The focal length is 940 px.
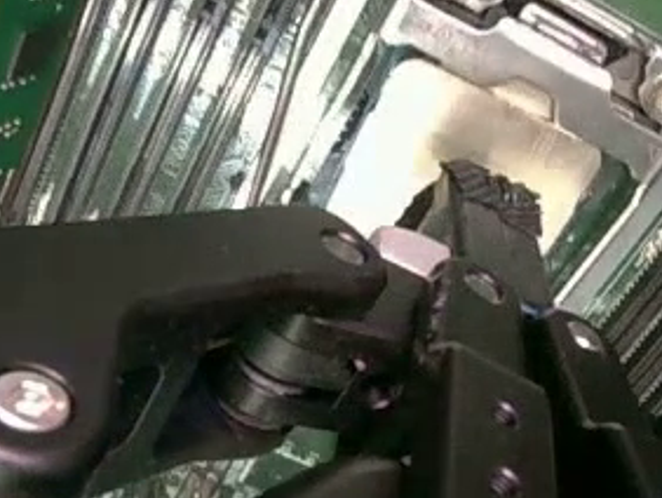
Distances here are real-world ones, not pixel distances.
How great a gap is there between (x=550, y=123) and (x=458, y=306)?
0.07 metres

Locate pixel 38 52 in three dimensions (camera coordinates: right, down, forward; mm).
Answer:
(-50, -34, 166)

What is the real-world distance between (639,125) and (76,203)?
0.368ft

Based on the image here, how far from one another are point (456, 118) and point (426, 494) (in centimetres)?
10.5

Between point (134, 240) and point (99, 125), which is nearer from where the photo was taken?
point (134, 240)

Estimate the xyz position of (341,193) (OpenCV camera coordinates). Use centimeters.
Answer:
(0.2, -1.1, 18.3)

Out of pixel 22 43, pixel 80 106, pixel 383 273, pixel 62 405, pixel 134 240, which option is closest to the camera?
pixel 62 405

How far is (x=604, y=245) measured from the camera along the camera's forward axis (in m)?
0.19

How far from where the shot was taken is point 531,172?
17.5 cm

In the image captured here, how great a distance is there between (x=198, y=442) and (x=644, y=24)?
0.11 metres

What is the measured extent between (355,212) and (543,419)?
0.09 meters

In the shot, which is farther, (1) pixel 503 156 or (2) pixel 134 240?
(1) pixel 503 156

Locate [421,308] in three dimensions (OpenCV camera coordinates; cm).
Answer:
(1.2, 0.8, 11.8)

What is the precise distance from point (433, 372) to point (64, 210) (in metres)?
0.12

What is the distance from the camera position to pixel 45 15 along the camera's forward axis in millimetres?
161

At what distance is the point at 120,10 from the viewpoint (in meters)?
0.17

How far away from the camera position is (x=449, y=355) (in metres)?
0.10

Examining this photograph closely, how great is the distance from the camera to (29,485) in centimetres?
6.6

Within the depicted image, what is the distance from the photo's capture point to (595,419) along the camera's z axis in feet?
0.34

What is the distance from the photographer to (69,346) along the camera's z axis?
7.6 cm

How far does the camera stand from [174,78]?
0.18 metres

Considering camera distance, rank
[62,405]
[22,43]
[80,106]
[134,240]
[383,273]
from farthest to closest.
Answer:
[80,106], [22,43], [383,273], [134,240], [62,405]

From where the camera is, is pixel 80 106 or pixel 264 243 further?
pixel 80 106
